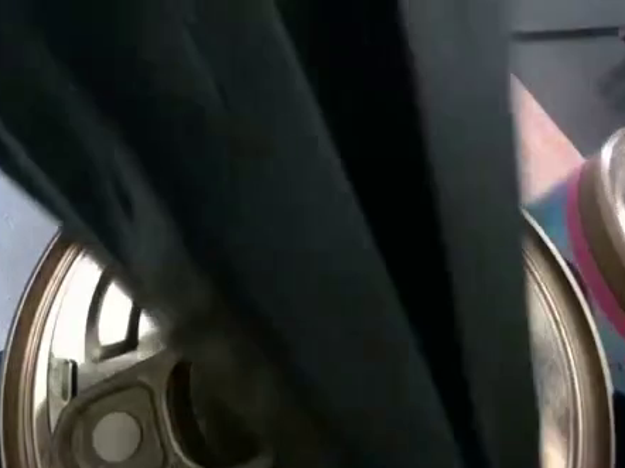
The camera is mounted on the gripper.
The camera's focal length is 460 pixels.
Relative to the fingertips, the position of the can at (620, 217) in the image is higher.
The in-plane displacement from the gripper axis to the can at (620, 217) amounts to 8.7 cm to the right and 2.3 cm up.
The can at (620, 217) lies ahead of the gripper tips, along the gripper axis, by 2.0 cm.
